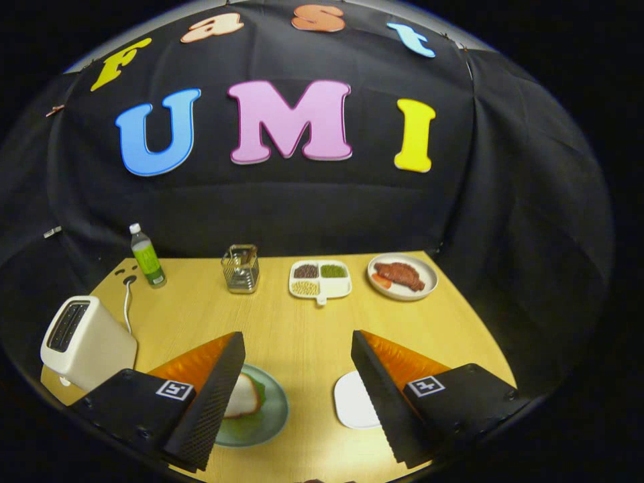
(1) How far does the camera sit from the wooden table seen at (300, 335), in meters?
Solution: About 0.419 meters.
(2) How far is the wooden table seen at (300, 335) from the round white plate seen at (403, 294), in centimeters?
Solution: About 27.0 centimeters.
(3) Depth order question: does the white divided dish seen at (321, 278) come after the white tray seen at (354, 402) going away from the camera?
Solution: Yes.
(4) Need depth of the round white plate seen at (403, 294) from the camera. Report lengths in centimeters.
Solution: About 50.4 centimeters.
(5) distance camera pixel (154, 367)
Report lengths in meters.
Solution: About 0.273 meters.
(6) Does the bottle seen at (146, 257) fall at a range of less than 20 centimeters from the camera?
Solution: No.
